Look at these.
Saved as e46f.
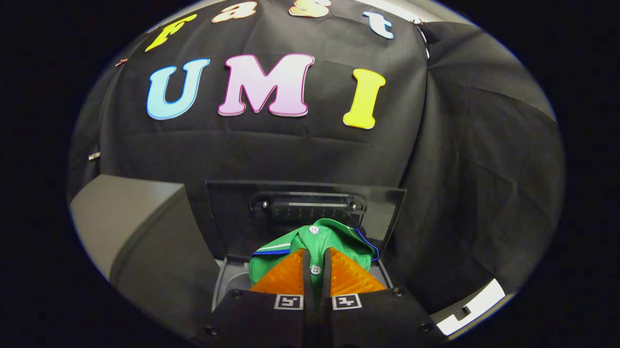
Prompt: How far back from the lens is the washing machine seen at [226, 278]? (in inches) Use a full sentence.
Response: Measured from the camera, the washing machine seen at [226, 278] is 10.1 in away.

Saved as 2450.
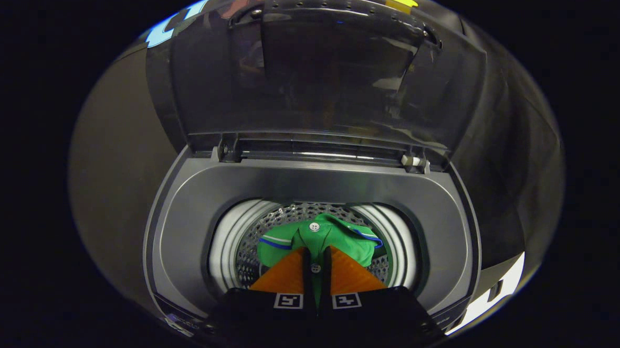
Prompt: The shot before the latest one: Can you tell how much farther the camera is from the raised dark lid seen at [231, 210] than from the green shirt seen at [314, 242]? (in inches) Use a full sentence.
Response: The depth of the raised dark lid seen at [231, 210] minus the depth of the green shirt seen at [314, 242] comes out to 5.4 in.

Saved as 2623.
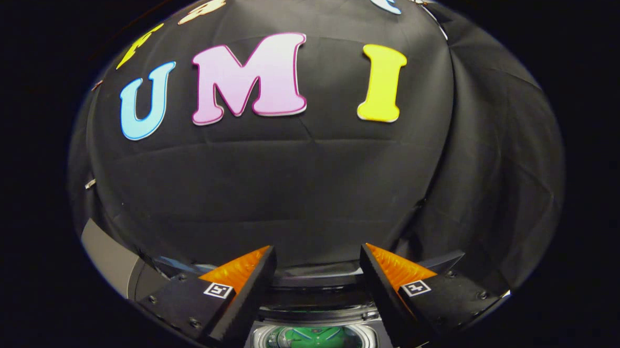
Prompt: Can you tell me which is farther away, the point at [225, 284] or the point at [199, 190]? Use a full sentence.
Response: Between the point at [225, 284] and the point at [199, 190], the greater distance from the camera belongs to the point at [199, 190].

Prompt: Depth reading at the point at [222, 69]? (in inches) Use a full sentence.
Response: The image puts the point at [222, 69] at a depth of 14.8 in.

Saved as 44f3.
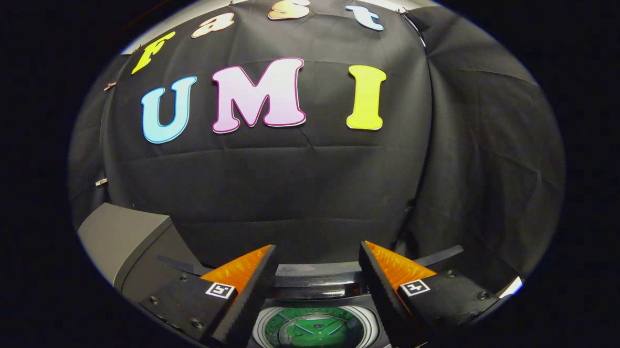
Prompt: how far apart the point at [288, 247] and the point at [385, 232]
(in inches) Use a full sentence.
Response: The 3D distance between the point at [288, 247] and the point at [385, 232] comes to 20.3 in.

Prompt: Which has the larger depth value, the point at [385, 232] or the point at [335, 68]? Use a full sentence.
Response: Given the point at [385, 232] and the point at [335, 68], the farther one from the lens is the point at [385, 232].

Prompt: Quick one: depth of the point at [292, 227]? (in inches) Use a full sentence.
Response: The point at [292, 227] sits 29.0 in from the camera.

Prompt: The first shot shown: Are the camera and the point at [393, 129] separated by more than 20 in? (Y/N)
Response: Y

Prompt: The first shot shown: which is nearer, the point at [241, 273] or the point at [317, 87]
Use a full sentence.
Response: Of the point at [241, 273] and the point at [317, 87], the one in front from the camera's view is the point at [241, 273].

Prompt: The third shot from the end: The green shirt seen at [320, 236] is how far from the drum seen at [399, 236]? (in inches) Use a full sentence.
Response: The distance from the drum seen at [399, 236] to the green shirt seen at [320, 236] is 5.4 in.

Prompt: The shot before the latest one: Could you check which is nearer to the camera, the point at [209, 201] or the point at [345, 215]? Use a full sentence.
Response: Comparing how far the point at [209, 201] and the point at [345, 215] are from the camera, the nearer is the point at [209, 201].

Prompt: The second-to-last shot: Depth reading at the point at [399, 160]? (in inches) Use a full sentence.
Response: Along the camera's viewing axis, the point at [399, 160] is 22.6 in out.

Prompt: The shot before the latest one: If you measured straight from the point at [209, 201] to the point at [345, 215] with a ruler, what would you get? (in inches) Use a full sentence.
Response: The real-world distance between the point at [209, 201] and the point at [345, 215] is approximately 21.0 in.

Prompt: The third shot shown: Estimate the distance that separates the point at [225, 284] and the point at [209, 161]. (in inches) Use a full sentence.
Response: Between the point at [225, 284] and the point at [209, 161], the distance is 20.9 in.

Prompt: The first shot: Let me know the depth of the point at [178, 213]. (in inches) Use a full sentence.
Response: The point at [178, 213] lies at roughly 8.1 in from the camera.

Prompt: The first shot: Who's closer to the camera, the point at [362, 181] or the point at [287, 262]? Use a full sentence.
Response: Looking at the point at [362, 181] and the point at [287, 262], the camera sits closer to the point at [287, 262].

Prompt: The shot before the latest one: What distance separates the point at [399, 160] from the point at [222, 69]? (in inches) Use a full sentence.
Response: Between the point at [399, 160] and the point at [222, 69], the distance is 27.7 in.

